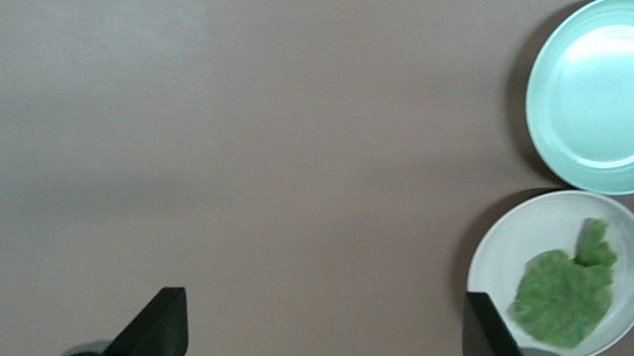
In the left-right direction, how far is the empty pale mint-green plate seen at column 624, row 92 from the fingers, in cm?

Probably 28 cm right.

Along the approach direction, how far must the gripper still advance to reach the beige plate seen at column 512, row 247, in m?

0.32 m along the approach axis.

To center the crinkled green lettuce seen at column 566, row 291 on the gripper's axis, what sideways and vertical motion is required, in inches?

Move the gripper 9 in right and 5 in down.

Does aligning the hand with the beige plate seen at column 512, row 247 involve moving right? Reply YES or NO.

YES.

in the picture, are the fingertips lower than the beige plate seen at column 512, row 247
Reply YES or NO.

YES.

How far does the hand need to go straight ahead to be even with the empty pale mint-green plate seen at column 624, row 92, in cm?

31 cm.

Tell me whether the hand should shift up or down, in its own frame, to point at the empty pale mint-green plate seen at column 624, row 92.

Shift up.

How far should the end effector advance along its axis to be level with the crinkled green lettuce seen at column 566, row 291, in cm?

About 33 cm, forward only.

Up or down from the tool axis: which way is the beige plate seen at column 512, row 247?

To aim directly at the beige plate seen at column 512, row 247, the end effector must shift, in its own frame, down.

